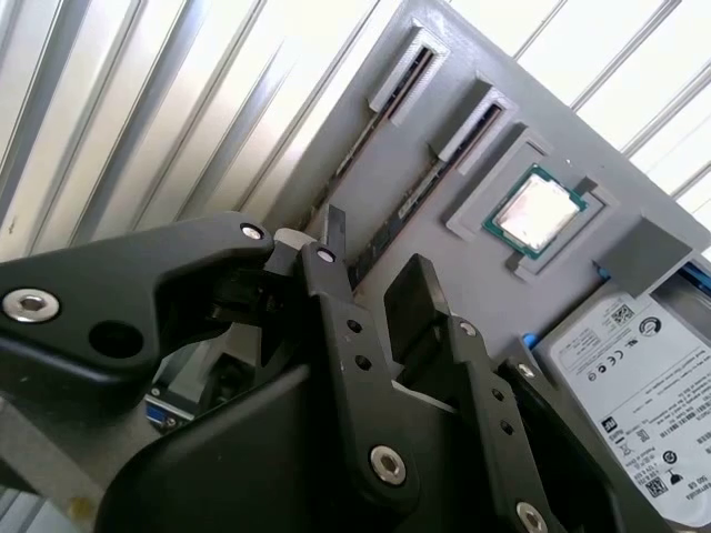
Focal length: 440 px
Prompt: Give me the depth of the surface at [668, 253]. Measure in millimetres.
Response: Looks like 202 millimetres.

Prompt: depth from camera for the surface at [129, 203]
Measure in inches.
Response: It's about 8.8 inches away.

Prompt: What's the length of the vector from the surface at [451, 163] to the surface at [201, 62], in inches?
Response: Looks like 4.7 inches.

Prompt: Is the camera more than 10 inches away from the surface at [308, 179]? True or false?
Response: False

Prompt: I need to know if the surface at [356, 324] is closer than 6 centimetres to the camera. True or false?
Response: False

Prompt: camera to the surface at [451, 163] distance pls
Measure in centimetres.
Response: Estimated at 18.9 centimetres.

